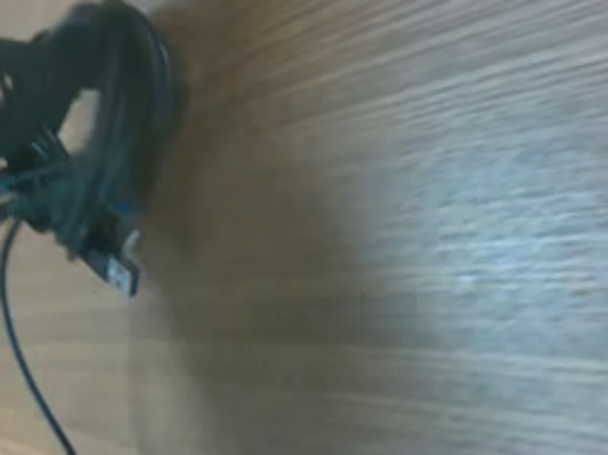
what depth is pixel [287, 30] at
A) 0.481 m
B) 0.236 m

B) 0.236 m

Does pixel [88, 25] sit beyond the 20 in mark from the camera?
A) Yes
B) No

B) No

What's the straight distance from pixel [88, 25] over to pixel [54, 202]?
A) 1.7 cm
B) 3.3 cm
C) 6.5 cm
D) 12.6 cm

C) 6.5 cm

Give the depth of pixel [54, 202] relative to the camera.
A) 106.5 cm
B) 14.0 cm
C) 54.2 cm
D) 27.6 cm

D) 27.6 cm

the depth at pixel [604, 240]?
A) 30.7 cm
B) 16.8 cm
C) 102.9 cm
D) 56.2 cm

B) 16.8 cm

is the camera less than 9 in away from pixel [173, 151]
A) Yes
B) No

B) No

